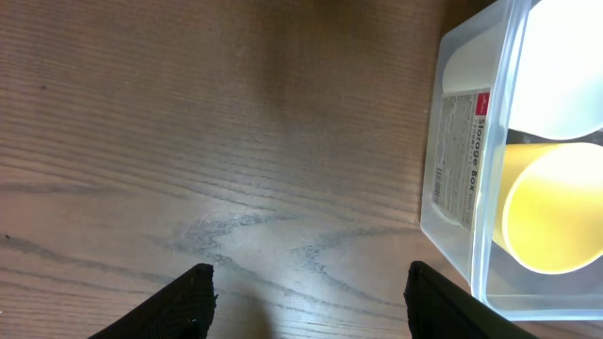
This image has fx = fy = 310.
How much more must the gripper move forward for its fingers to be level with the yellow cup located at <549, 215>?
~95mm
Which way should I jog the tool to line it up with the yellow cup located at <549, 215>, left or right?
right
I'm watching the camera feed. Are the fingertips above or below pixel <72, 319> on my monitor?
above
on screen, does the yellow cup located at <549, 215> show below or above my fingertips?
above
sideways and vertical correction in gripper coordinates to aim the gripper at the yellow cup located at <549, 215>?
162mm right, 42mm down
